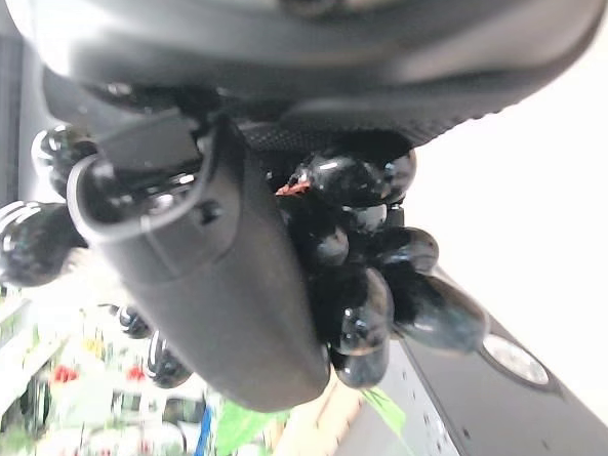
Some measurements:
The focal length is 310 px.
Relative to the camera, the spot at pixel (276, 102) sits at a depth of 5 cm.
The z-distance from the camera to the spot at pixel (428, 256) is 10 cm.
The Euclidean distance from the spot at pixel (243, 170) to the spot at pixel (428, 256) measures 7 cm.
